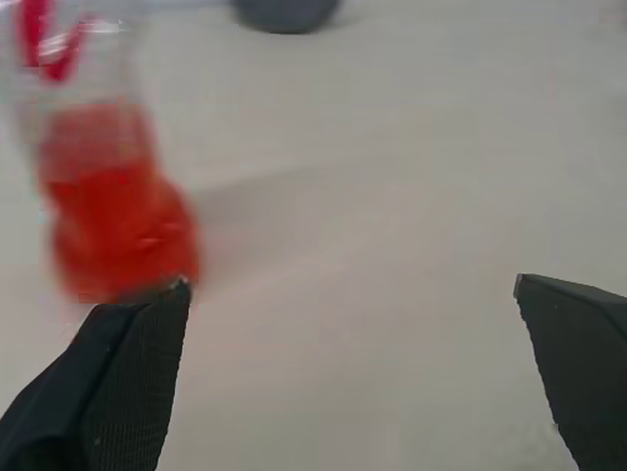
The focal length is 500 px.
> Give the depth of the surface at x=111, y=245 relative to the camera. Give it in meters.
Close to 0.176 meters.
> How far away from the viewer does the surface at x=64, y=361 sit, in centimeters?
6.6 centimeters, roughly.
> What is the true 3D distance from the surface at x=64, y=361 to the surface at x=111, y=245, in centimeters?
About 11.7 centimeters.
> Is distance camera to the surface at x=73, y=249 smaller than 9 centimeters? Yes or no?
no
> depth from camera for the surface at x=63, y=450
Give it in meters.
0.057 meters from the camera.
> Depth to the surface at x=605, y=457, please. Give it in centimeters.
The depth is 7.2 centimeters.
